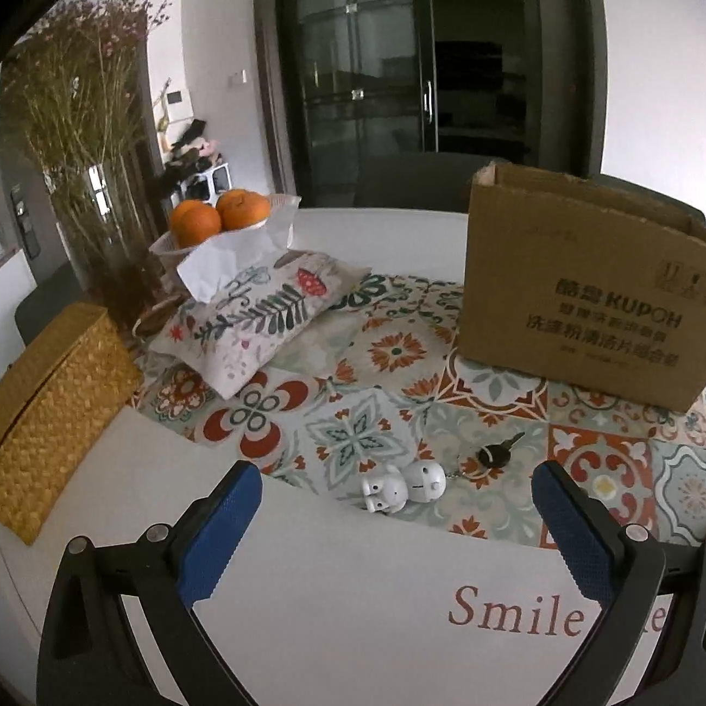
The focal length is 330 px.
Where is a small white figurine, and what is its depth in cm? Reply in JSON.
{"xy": [386, 486], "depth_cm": 18.5}
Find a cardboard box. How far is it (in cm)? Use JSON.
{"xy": [597, 288], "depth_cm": 19.3}
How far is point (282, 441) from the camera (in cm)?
23.7
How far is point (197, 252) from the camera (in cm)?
23.7
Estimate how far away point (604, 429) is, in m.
0.226
